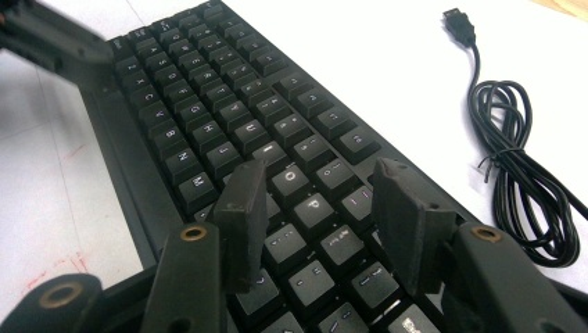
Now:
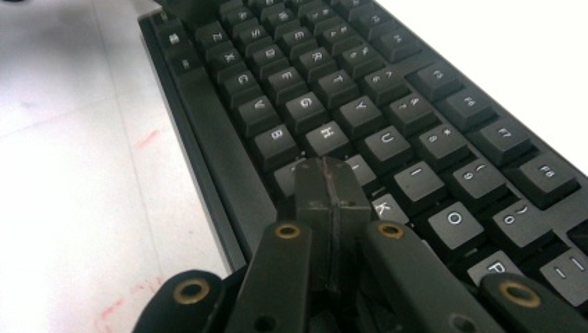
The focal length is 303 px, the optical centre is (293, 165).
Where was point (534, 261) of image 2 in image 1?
[341, 197]
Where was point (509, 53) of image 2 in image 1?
[364, 64]
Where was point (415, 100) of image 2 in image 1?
[275, 100]
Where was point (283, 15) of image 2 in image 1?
[185, 48]
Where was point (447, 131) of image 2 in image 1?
[294, 119]
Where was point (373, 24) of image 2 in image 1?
[252, 49]
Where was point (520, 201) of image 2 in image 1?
[336, 160]
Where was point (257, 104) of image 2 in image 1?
[158, 114]
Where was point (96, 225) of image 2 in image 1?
[26, 220]
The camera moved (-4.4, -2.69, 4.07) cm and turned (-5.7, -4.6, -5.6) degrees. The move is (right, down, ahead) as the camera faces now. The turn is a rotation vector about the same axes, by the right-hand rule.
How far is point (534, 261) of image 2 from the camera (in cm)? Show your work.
In image 1: (341, 197)
Lens distortion: small
With the camera's turn undone = (341, 197) rotated by (5.7, 4.6, 5.6) degrees = (364, 173)
Disparity in x = 364 − 534 = -170 px
Pixels from centre = 364 − 293 = 71 px
Depth = (focal length × move right − pixels from centre × move ahead) / disparity = (303 × (-4.4) − 71 × 4.07) / (-170) = (-1333.2 − 288.97) / (-170) = -1622.17 / (-170) = 9.5 cm
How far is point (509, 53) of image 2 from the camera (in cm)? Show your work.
In image 1: (364, 64)
Lens distortion: small
With the camera's turn undone = (364, 64) rotated by (5.7, 4.6, 5.6) degrees = (405, 36)
Disparity in x = 405 − 509 = -104 px
Pixels from centre = 405 − 293 = 112 px
Depth = (focal length × move right − pixels from centre × move ahead) / disparity = (303 × (-4.4) − 112 × 4.07) / (-104) = (-1333.2 − 455.84) / (-104) = -1789.04 / (-104) = 17.2 cm
